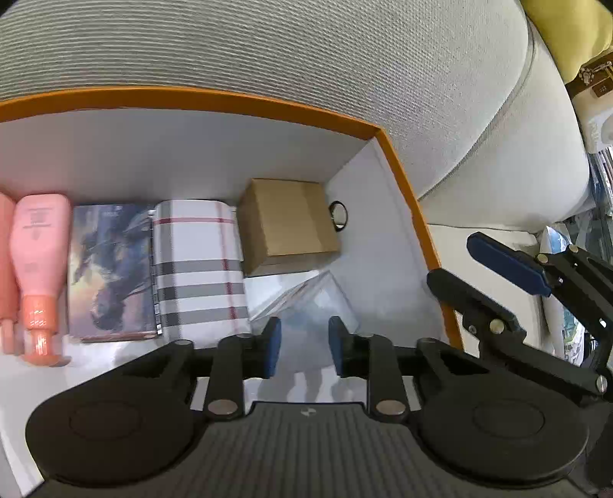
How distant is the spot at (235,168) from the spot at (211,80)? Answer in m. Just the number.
0.063
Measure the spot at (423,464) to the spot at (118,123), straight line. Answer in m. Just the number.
0.165
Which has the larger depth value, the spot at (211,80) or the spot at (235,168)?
spot at (235,168)
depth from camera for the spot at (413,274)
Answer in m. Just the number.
0.179
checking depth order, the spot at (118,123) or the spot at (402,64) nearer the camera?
spot at (118,123)
